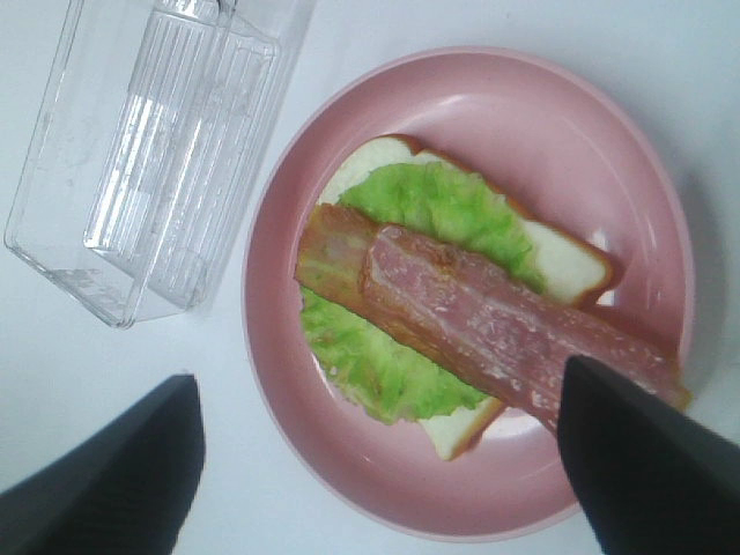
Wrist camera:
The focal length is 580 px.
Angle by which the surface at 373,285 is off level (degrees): 4 degrees
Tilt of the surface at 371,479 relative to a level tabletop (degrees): 54 degrees
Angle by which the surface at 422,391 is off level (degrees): 5 degrees
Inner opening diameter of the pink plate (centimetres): 19.9 centimetres
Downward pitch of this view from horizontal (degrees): 60 degrees
